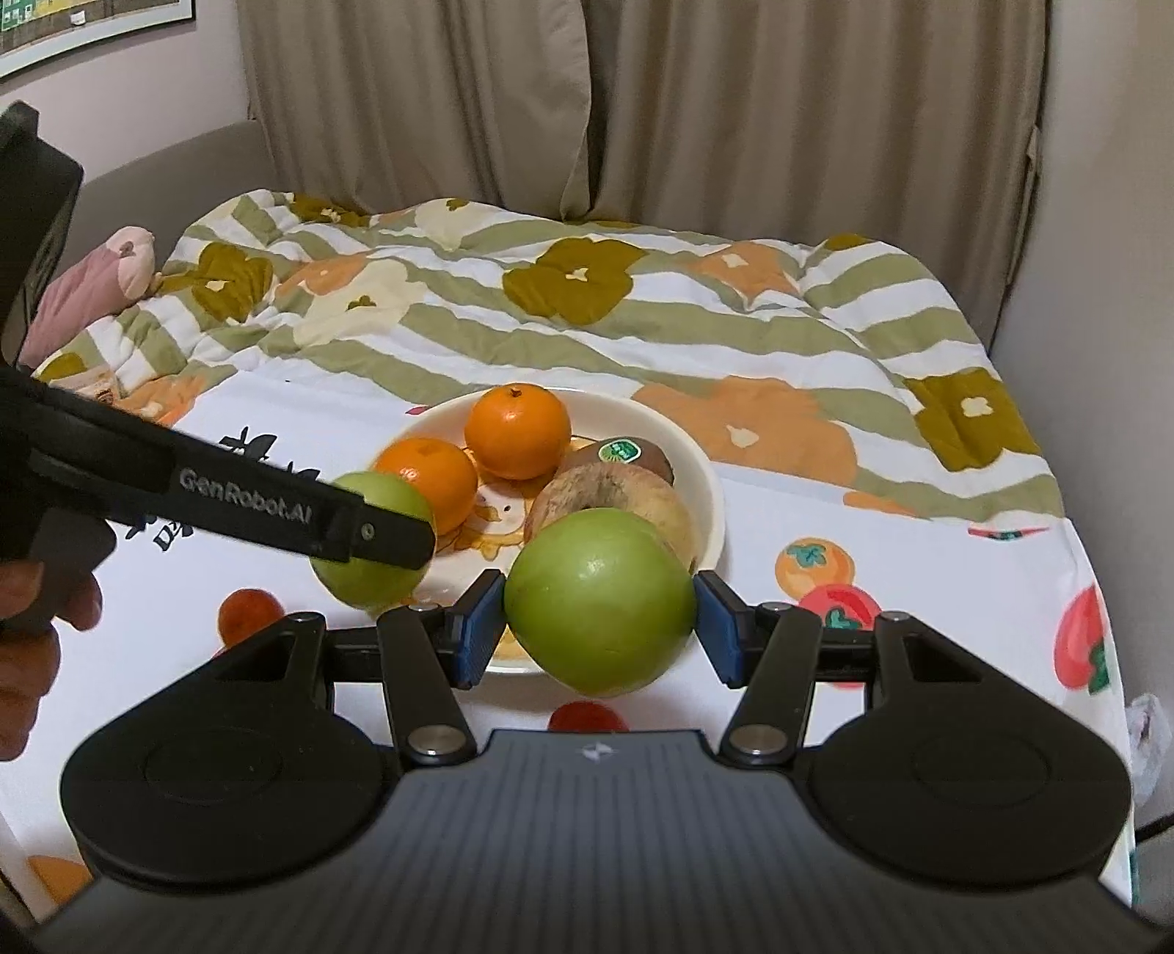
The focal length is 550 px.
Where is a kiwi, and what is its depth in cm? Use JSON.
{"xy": [617, 445], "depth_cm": 28.6}
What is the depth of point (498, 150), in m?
1.141
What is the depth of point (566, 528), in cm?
12.9
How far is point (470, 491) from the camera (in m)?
0.275
